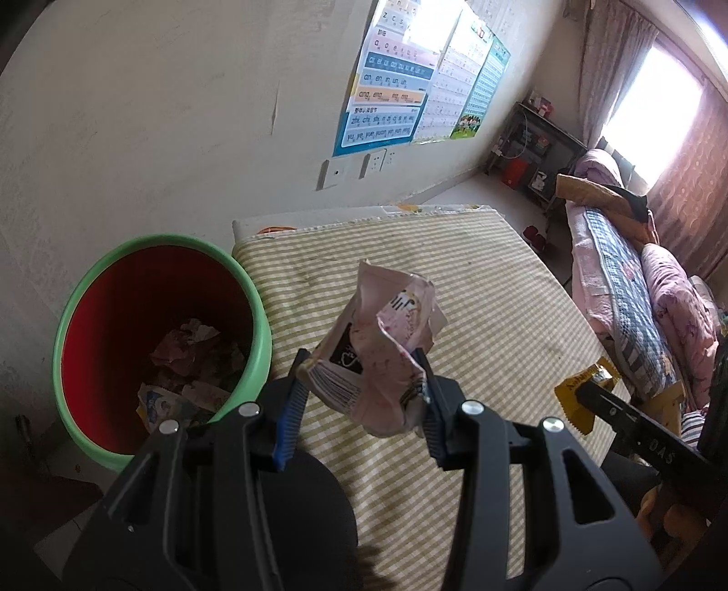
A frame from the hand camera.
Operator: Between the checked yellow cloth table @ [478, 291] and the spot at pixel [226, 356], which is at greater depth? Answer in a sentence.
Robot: Of the checked yellow cloth table @ [478, 291] and the spot at pixel [226, 356], the one farther from the camera is the checked yellow cloth table @ [478, 291].
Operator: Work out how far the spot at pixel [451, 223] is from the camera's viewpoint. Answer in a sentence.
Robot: Measured from the camera, the spot at pixel [451, 223] is 47.1 cm away.
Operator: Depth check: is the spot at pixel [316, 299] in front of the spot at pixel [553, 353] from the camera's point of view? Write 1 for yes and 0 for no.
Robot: 1
